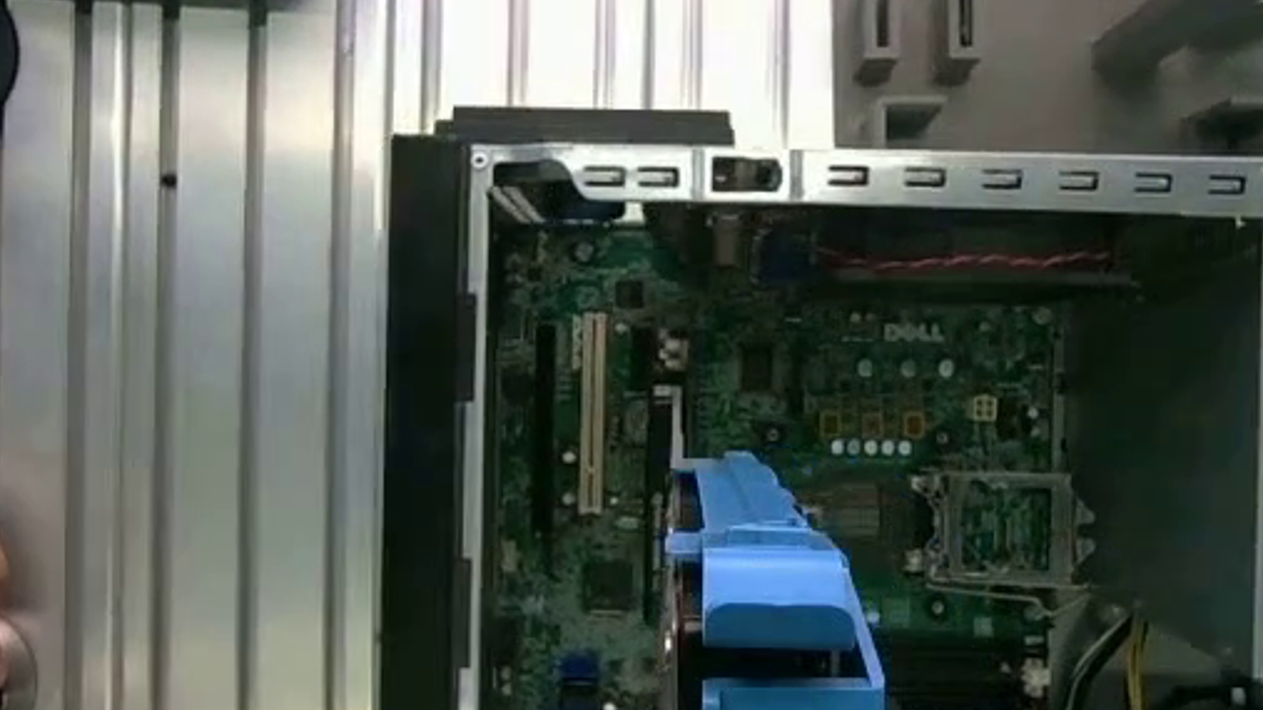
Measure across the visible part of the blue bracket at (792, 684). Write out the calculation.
Actual span ≈ 2.1 cm
Edges: (704, 693), (880, 677)
Span in pixels = √((880 − 704)² + (693 − 677)²) = 177 px
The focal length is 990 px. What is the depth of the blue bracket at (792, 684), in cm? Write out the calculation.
Depth = focal length × actual span / span in pixels = 990 × 2.1 / 177 = 11.7 cm
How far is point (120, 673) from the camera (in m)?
0.452
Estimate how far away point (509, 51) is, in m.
0.454
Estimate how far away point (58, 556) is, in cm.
44.9
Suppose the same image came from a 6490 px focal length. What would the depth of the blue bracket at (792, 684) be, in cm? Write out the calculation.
Depth = focal length × actual span / span in pixels = 6490 × 2.1 / 177 = 77.0 cm
